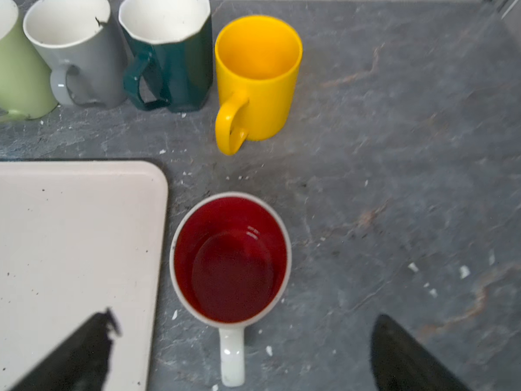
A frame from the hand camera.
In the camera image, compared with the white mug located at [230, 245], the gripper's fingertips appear lower.
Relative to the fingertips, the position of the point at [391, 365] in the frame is lower.
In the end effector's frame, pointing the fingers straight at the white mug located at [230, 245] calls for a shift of 8 mm left and 102 mm down.
